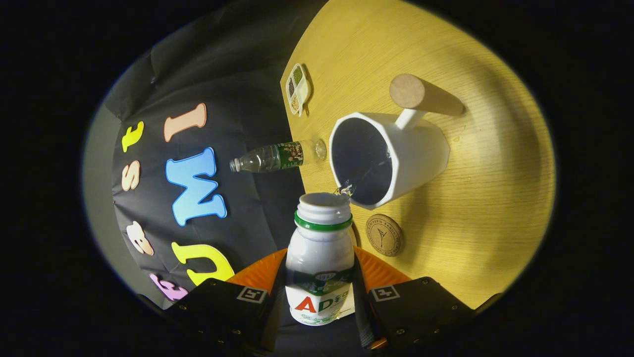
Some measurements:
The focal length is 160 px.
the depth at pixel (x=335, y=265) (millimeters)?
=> 97 millimeters
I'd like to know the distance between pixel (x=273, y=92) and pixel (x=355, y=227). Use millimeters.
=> 798 millimeters
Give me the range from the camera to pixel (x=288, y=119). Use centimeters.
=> 62.0 centimeters
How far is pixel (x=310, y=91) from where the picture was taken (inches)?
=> 14.9 inches
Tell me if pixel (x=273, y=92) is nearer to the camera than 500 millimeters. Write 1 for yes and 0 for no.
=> 0
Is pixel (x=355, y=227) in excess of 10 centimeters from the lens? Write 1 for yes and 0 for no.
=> 1
